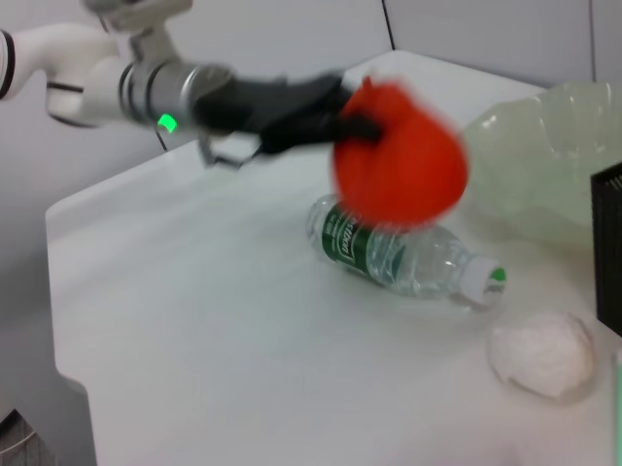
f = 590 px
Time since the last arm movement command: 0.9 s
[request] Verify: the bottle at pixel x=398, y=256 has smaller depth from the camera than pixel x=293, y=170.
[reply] yes
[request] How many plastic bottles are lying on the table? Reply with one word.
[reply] One
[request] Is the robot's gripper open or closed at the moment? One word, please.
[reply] Closed
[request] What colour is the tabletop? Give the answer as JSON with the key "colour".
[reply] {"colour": "white"}
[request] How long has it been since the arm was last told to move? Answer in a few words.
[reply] 0.9 seconds
